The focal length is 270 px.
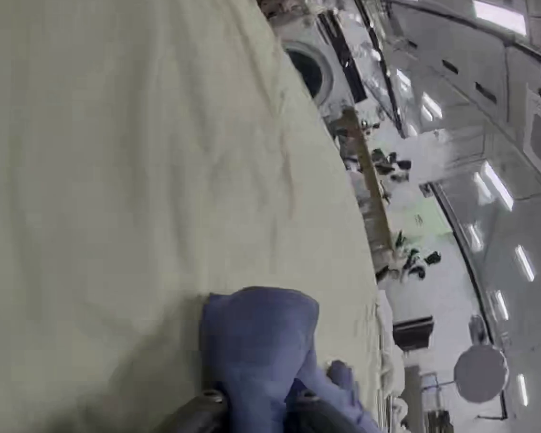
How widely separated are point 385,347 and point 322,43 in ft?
4.62

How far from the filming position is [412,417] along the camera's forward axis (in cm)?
243.0

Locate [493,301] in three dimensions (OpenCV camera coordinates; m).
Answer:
(7.013, 2.305, 6.351)

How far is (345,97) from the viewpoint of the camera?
58.32 inches

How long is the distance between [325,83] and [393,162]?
3.54 m

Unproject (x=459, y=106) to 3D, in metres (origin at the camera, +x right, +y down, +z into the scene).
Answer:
(5.417, -3.375, 6.373)

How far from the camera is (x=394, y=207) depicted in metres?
5.70

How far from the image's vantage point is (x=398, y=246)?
408.9cm

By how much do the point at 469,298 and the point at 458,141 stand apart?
16.031ft

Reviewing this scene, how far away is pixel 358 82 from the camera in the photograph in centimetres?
141.2

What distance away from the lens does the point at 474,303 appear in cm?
698.9

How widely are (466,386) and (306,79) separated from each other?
3917mm

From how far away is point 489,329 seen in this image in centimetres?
624.1

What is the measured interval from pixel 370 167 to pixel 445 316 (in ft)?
23.74

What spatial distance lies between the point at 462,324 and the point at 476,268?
184.9cm

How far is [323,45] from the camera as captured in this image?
126.7 centimetres

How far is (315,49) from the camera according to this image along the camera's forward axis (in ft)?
4.23

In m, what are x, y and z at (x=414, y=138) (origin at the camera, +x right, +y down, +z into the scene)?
(3.849, -2.192, 6.580)
